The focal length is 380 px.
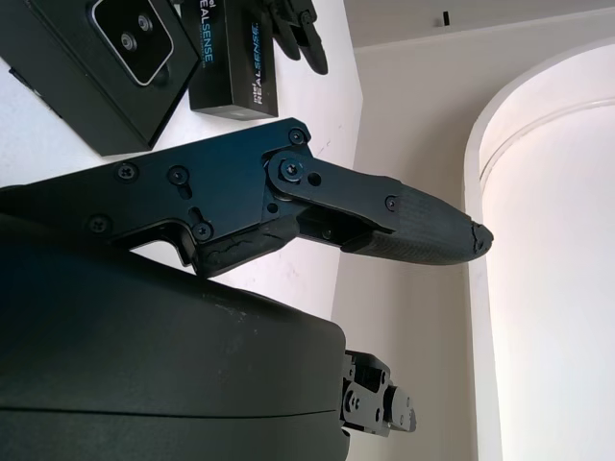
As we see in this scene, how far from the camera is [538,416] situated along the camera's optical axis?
54.7 centimetres

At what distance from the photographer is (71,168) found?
21.1 cm

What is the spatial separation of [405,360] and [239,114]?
1.610 feet

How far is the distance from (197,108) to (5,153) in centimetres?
16.0

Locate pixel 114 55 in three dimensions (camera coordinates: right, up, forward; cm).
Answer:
(-10.1, 8.8, 18.8)

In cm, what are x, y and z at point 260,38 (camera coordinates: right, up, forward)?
(-5.2, 18.3, 35.6)

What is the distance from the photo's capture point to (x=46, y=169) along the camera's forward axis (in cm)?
19.7

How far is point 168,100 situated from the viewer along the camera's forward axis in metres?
0.229

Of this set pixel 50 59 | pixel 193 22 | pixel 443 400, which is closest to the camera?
pixel 50 59

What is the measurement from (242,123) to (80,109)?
0.208 m

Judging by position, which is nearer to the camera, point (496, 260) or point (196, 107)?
point (196, 107)

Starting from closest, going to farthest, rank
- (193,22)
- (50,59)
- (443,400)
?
1. (50,59)
2. (193,22)
3. (443,400)

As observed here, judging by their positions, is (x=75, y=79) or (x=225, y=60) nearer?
(x=75, y=79)

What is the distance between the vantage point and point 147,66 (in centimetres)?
20.8

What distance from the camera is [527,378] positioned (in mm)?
574

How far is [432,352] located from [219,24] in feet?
1.873

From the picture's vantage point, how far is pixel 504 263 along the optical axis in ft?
2.210

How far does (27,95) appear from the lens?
18.6 cm

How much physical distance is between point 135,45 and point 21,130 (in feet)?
0.234

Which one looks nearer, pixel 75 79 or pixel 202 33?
pixel 75 79

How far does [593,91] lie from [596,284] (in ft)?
1.463

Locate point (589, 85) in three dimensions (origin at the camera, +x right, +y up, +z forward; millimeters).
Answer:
(578, 307, 789)

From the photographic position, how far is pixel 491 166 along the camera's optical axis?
786 mm
